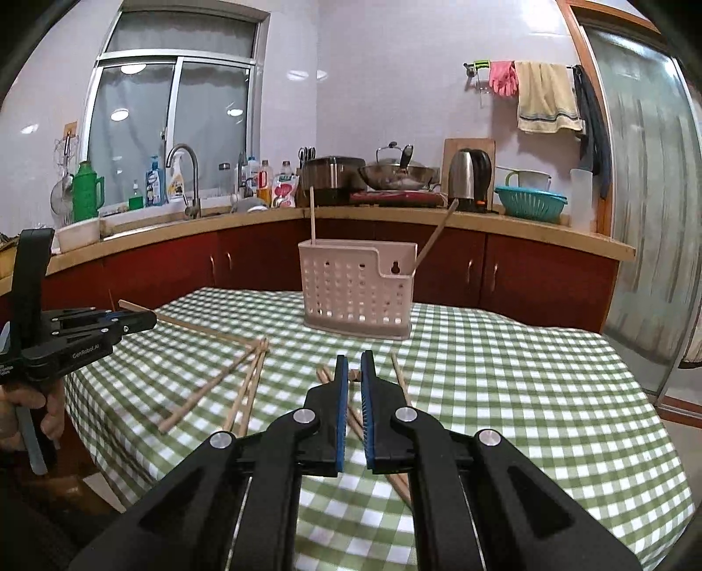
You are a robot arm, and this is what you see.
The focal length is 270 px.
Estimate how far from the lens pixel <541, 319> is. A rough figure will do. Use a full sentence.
In camera coordinates, pixel <541, 319> has a depth of 56 cm.

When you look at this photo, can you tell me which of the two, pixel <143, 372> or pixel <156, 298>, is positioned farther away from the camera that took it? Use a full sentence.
Between pixel <143, 372> and pixel <156, 298>, the more distant from the lens is pixel <156, 298>.

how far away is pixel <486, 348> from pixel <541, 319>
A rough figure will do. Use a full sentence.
The distance of pixel <541, 319> from pixel <486, 348> is about 33 cm.

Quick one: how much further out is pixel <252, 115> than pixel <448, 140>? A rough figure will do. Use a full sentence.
The depth of pixel <252, 115> exceeds that of pixel <448, 140> by 26 cm.

